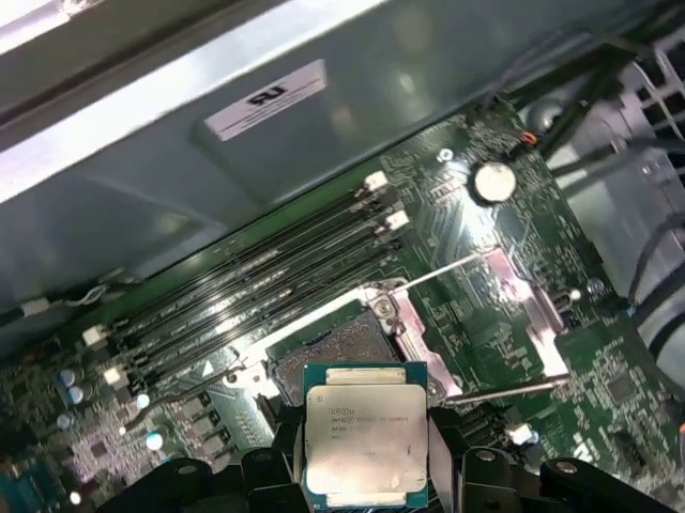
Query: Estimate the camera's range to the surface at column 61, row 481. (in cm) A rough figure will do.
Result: I'd estimate 21 cm.
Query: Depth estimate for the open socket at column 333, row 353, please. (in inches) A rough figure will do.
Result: It's roughly 8 in from the lens.
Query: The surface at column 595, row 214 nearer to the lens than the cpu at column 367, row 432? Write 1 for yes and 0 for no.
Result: 0
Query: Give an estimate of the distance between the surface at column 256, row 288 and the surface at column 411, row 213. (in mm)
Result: Best guess: 86 mm.
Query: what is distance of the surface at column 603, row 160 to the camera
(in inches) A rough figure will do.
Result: Approximately 9 in.
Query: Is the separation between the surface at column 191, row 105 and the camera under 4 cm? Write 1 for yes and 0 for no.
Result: 0
